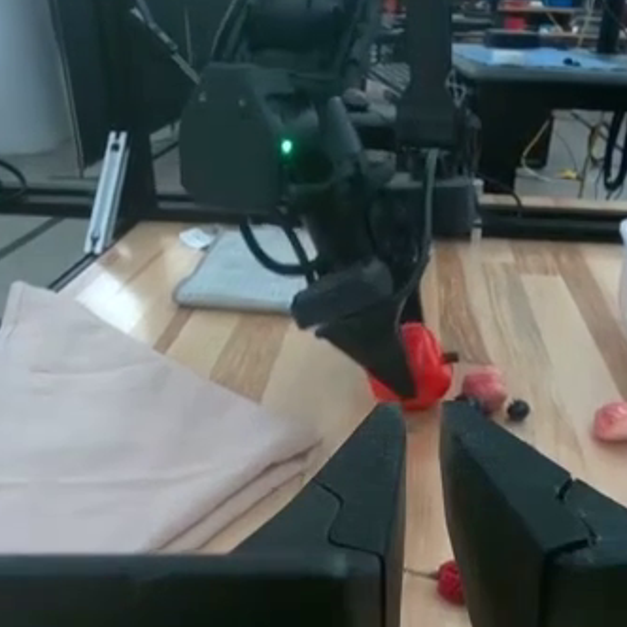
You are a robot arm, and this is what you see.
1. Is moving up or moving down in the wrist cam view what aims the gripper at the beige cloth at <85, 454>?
Shift down.
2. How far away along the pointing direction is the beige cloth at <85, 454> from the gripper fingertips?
About 22.0 cm, forward only.
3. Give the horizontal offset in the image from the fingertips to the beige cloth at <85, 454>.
17.9 cm to the left, more or less.
